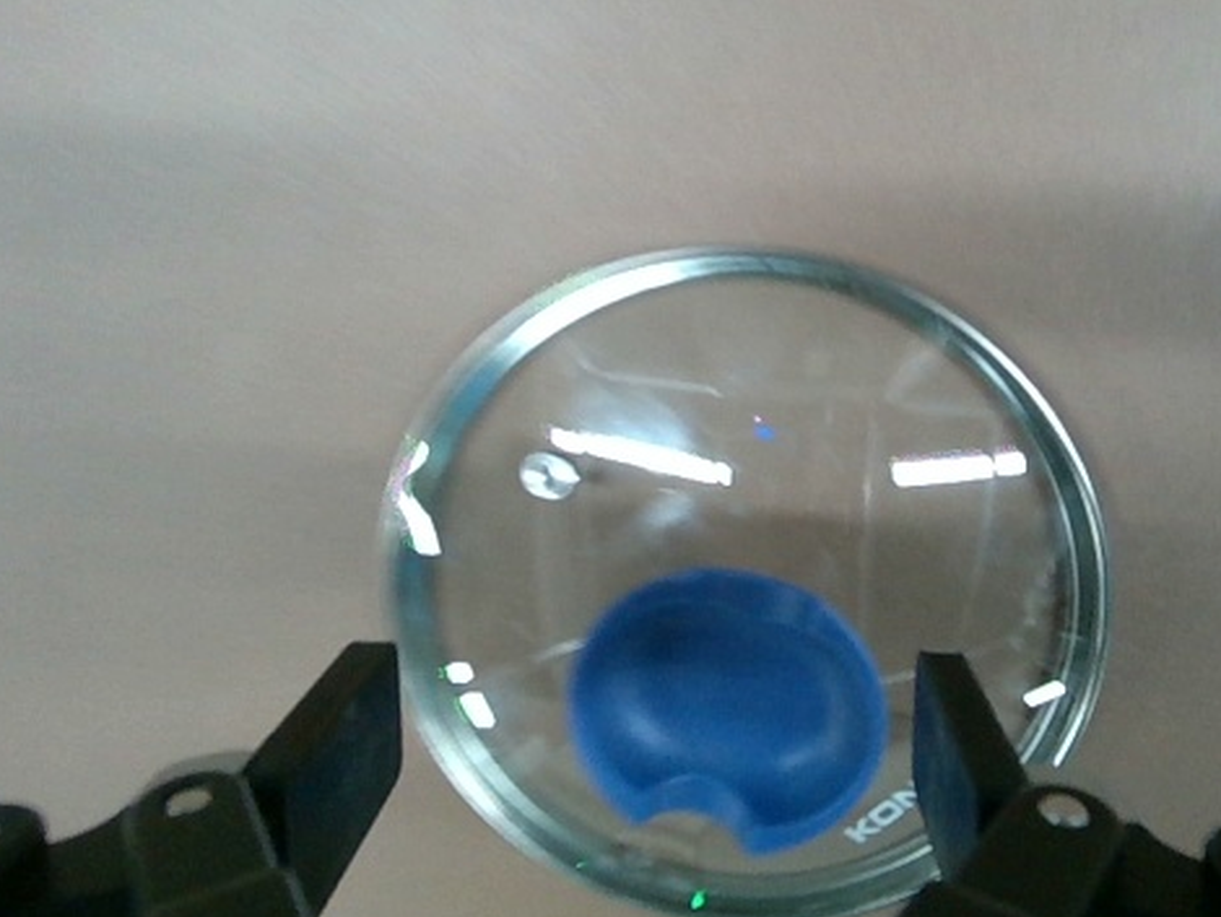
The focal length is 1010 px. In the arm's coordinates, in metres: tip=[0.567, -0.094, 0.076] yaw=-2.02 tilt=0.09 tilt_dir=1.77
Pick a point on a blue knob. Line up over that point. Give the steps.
Blue knob: at (731, 702)
Where the gripper would land: (675, 648)
Error right in the image ≈ 0.011 m
Error up in the image ≈ -0.010 m
Image right, in the arm's axes = (cos(yaw), sin(yaw)) = (cos(-2.02), sin(-2.02)) = (-0.434, -0.901)
Image up, in the arm's axes = (-sin(yaw), cos(yaw)) = (0.901, -0.434)
Move = error right × image right + error up × image up = 0.011 × (-0.434, -0.901) + (-0.010) × (0.901, -0.434) = (-0.014, -0.006) m
Goal = tip + move = (0.567, -0.094) + (-0.014, -0.006) = (0.553, -0.100) m
Length of the move = √((-0.014)² + (-0.006)²) = 0.015 m
Lined up before moving (within 0.02 m)? 0.015 < 0.02, so yes
